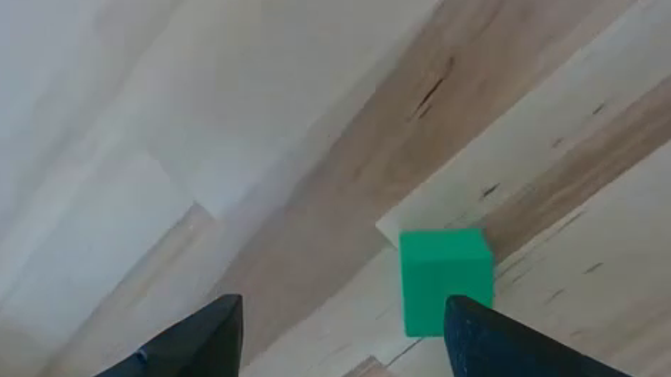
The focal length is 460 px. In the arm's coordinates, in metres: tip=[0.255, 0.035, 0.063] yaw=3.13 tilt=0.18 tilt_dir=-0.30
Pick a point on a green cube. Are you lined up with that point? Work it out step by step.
Green cube: at (444, 256)
Spot straight below the gripper: (370, 226)
Offset right in the image ≈ 0.027 m
Offset up in the image ≈ -0.003 m
Image right, in the arm's axes = (cos(yaw), sin(yaw)) = (cos(3.13), sin(3.13)) = (-1.000, 0.012)
Image up, in the arm's axes = (-sin(yaw), cos(yaw)) = (-0.012, -1.000)
Move = offset right × image right + offset up × image up = 0.027 × (-1.000, 0.012) + (-0.003) × (-0.012, -1.000) = (-0.027, 0.003) m
Goal = tip + move = (0.255, 0.035) + (-0.027, 0.003) = (0.228, 0.038) m
Distance to move = √((-0.027)² + 0.003²) = 0.027 m
Lined up (within 0.02 m)? 0.027 ≥ 0.02, so no
